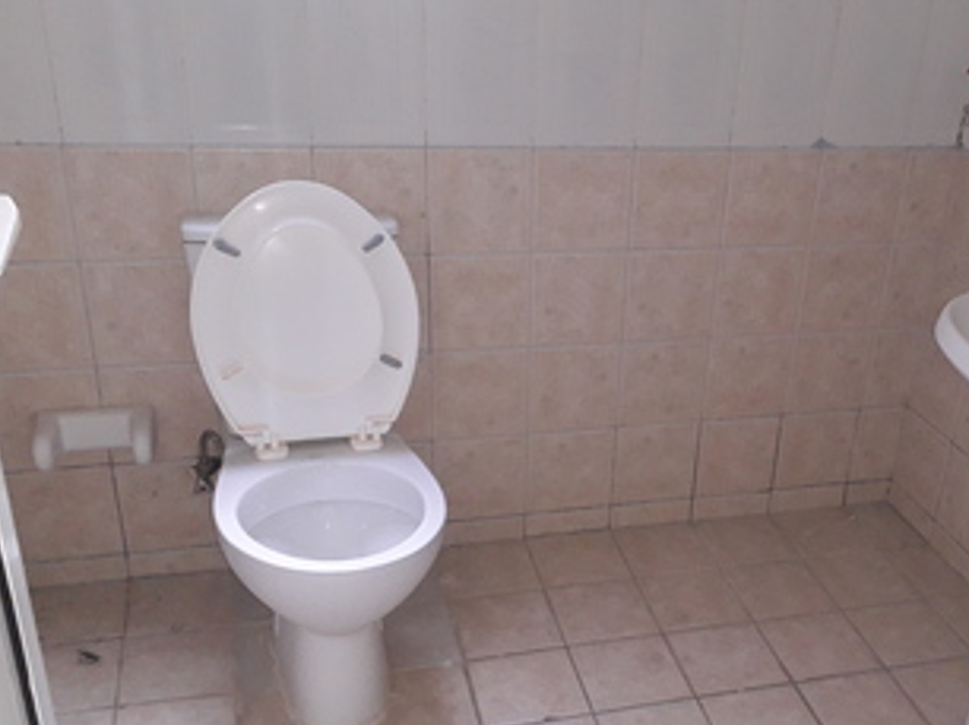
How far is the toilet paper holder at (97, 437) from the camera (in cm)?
208.0
